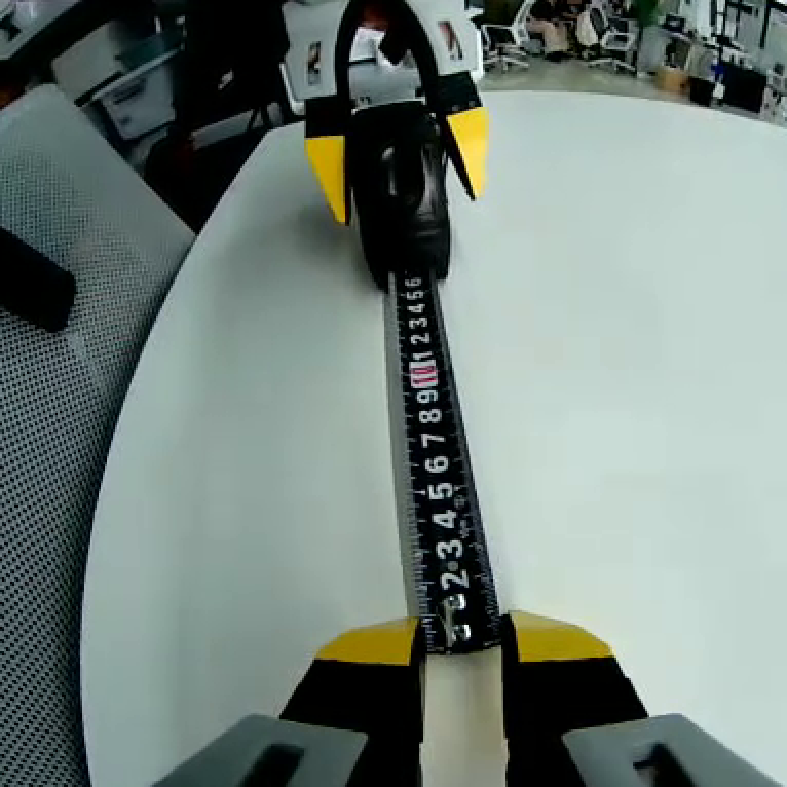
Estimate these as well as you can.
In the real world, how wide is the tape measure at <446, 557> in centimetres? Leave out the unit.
2.5
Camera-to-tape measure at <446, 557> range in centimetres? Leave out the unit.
13.1
